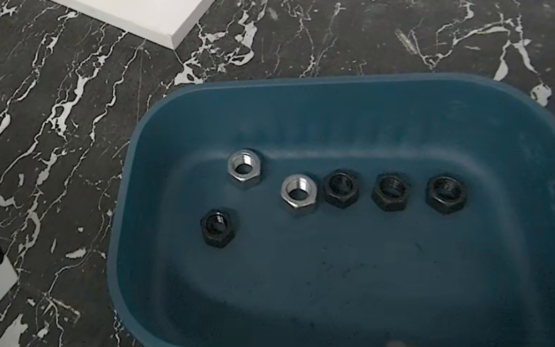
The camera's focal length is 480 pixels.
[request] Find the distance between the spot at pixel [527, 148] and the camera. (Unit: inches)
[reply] 12.7 inches.
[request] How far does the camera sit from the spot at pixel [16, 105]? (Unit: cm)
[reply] 40.5 centimeters.
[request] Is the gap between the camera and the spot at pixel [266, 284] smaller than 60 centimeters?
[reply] Yes.
